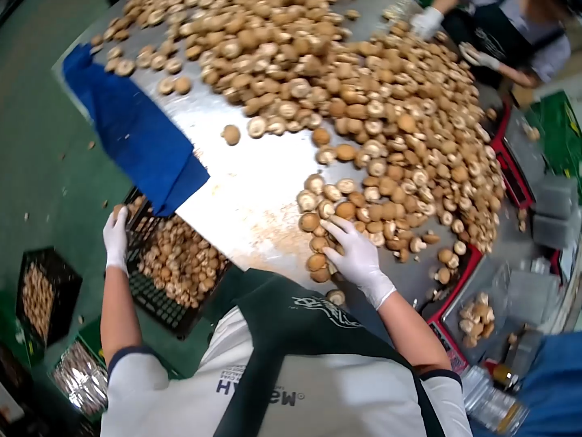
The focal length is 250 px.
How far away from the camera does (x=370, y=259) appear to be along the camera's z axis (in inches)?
17.62

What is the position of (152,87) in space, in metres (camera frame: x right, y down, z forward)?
(-0.326, -0.309, 0.463)

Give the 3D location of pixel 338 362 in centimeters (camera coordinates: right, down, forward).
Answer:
(4.7, 14.5, 21.8)

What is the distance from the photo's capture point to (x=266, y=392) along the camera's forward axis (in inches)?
7.04

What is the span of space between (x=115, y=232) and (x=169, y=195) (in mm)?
148

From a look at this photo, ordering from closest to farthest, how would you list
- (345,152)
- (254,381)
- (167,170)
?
(254,381), (167,170), (345,152)

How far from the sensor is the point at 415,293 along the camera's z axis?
61.6 cm

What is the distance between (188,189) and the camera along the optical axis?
1.605 feet

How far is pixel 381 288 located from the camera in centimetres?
41.4

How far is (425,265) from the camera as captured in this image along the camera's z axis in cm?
60.9

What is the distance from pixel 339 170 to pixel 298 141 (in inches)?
4.45

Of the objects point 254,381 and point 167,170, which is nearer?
point 254,381

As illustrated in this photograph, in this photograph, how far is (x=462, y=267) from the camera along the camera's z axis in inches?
21.59

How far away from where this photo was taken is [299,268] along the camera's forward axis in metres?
0.529

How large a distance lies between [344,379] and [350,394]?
0.016 m

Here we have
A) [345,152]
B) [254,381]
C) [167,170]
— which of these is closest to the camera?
[254,381]

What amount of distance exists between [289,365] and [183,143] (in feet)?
1.513

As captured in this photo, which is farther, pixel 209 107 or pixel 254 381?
pixel 209 107

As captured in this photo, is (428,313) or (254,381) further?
(428,313)

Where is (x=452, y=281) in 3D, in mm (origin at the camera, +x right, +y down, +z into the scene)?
(456, 175, 582)

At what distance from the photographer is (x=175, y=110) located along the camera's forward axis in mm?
478

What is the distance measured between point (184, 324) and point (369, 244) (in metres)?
0.711

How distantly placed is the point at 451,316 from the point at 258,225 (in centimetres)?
51.3
